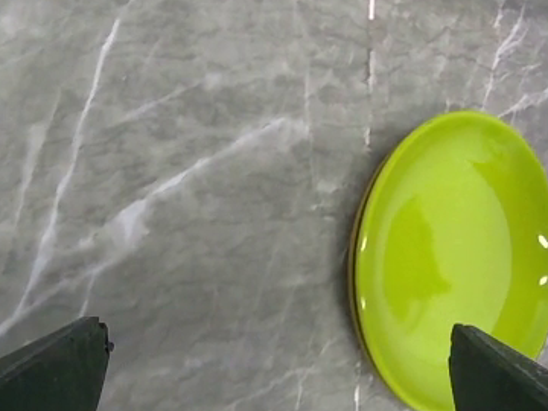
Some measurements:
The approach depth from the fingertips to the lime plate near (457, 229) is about 0.13 metres.
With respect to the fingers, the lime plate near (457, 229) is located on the right.
